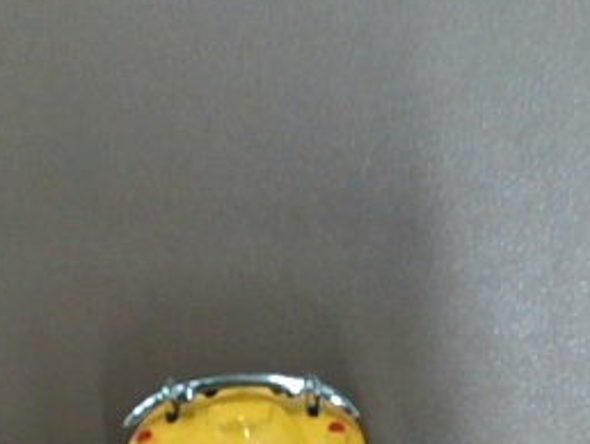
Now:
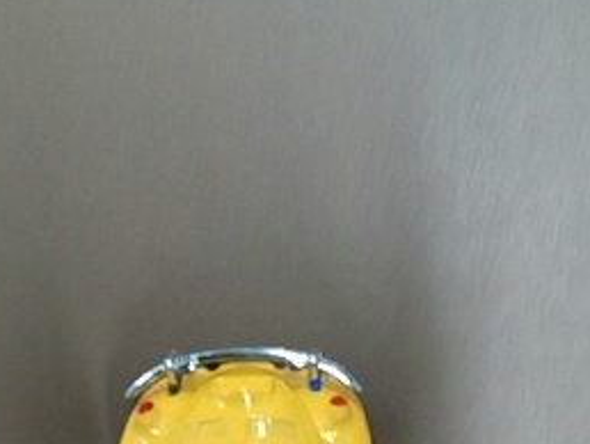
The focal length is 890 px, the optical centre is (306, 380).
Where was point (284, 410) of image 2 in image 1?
moved
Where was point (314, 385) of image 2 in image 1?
moved
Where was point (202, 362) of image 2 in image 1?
moved
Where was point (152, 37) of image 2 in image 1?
out of view
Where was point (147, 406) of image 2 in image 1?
moved
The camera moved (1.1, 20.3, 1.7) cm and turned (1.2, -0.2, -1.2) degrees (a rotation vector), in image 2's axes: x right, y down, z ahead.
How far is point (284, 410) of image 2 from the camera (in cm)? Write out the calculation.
Match in image 1: it moved, so can't triangulate
Depth by eye ≈ 13.6 cm
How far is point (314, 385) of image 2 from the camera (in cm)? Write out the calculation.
Match in image 1: it moved, so can't triangulate
Depth by eye ≈ 14.4 cm
